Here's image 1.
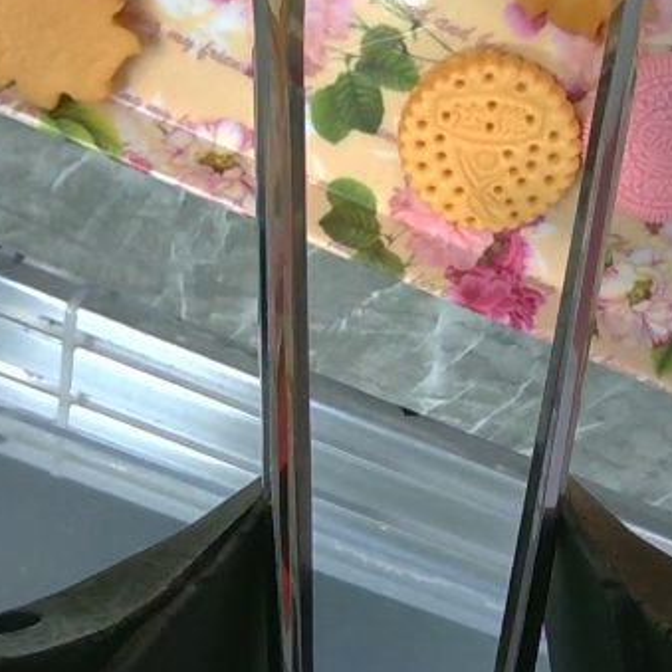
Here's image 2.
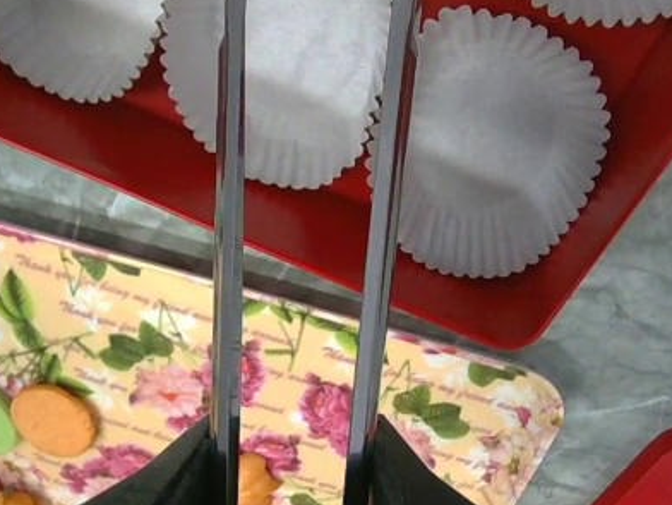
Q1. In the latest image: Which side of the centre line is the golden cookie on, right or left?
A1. Left.

